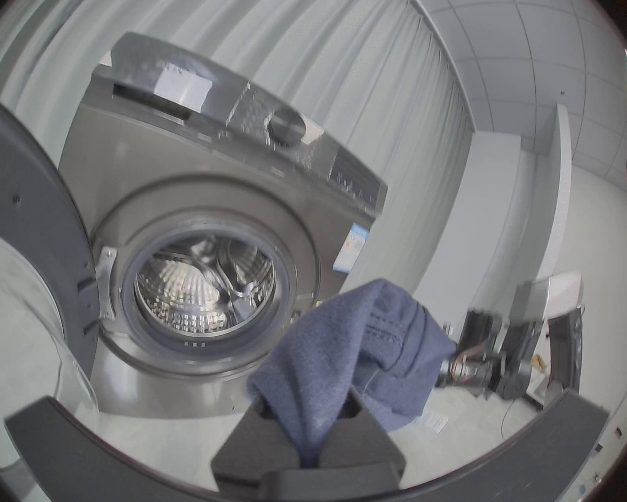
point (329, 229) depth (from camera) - 0.376 meters
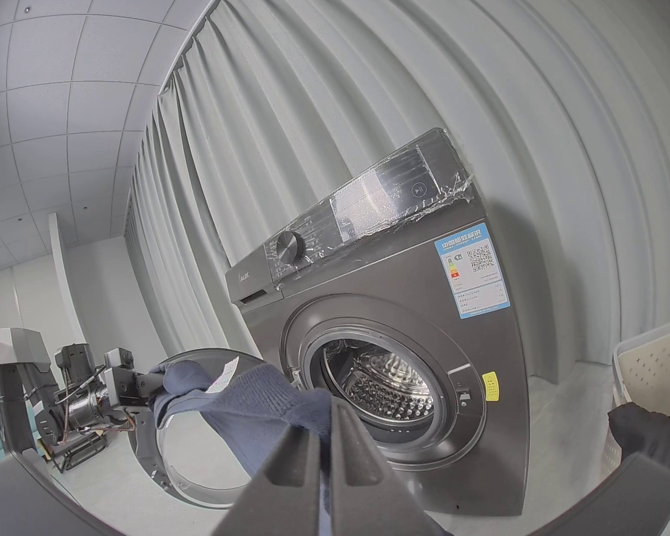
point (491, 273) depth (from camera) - 0.246 meters
